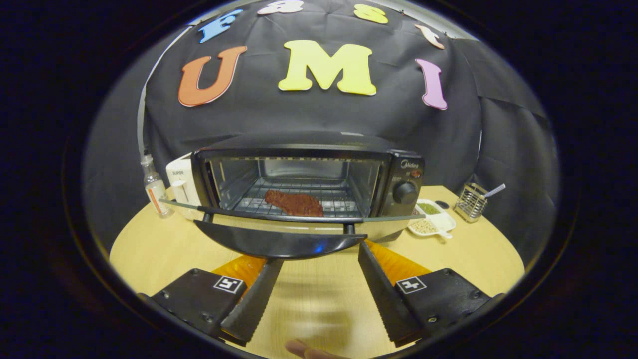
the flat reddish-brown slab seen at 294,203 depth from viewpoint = 276 mm
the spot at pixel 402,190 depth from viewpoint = 195 mm
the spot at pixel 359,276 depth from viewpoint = 203 mm
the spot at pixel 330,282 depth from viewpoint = 191 mm
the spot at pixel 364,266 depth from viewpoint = 116 mm
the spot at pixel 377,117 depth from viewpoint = 514 mm
